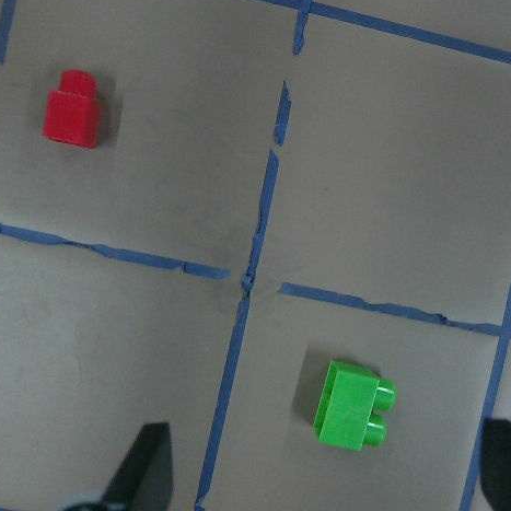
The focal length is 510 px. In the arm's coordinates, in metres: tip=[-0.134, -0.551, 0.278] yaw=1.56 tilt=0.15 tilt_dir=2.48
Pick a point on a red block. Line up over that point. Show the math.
Red block: at (72, 108)
Spot straight below the gripper: (270, 318)
Error right in the picture ≈ -0.152 m
Error up in the picture ≈ 0.171 m
Picture right, in the arm's axes = (cos(yaw), sin(yaw)) = (cos(1.56), sin(1.56)) = (0.011, 1.000)
Picture up, in the arm's axes = (-sin(yaw), cos(yaw)) = (-1.000, 0.011)
Move = error right × picture right + error up × picture up = -0.152 × (0.011, 1.000) + 0.171 × (-1.000, 0.011) = (-0.173, -0.150) m
Goal = tip + move = (-0.134, -0.551) + (-0.173, -0.150) = (-0.307, -0.701) m
Length of the move = √((-0.173)² + (-0.150)²) = 0.229 m
Lined up already (within 0.02 m)? 0.229 ≥ 0.02, so no
